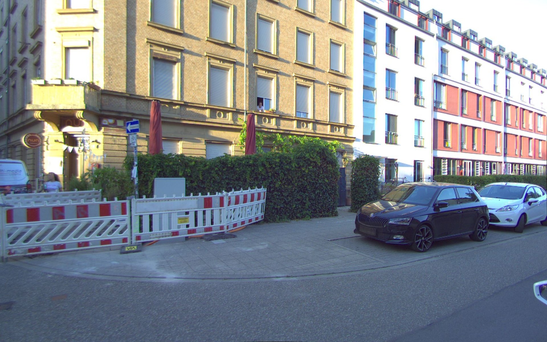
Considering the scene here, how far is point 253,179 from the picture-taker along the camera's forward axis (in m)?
8.98

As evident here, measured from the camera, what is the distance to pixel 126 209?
5969 millimetres

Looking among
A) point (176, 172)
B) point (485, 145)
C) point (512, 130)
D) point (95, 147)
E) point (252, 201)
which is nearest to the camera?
point (176, 172)

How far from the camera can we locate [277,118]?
17.7 metres

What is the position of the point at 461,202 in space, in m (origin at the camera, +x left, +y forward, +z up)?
(-4.70, 7.09, -0.72)

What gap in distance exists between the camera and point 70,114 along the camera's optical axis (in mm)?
12778

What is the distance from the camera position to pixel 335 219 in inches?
385

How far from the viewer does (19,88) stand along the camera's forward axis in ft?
55.5

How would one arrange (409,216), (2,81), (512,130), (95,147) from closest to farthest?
(409,216) → (95,147) → (2,81) → (512,130)

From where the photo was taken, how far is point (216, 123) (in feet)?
50.4

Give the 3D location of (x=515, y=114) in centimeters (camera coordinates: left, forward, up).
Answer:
(-3119, 3646, 733)

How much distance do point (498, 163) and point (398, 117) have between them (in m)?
19.9

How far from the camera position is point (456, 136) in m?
28.9

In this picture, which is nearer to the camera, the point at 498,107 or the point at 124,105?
the point at 124,105

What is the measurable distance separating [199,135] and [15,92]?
12.9 metres

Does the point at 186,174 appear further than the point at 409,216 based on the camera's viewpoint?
Yes

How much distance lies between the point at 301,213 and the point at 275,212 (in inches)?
40.5

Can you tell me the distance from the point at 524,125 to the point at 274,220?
44948 millimetres

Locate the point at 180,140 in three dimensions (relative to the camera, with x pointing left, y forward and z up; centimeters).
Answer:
(498, 1463, 163)

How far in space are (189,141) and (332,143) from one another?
1004cm

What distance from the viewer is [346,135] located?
67.1 feet

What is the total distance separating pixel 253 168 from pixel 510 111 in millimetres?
41229

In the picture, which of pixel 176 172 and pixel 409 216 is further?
pixel 176 172
